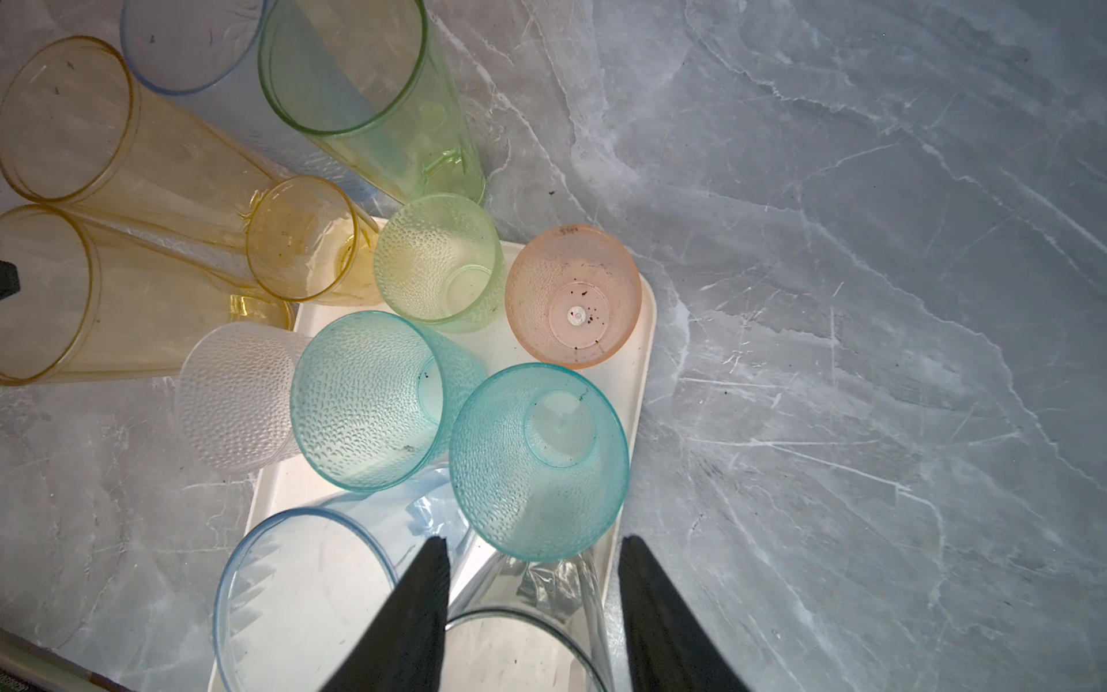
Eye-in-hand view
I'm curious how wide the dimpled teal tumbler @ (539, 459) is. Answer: 3.1 inches
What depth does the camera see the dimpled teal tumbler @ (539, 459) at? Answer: 6.7 inches
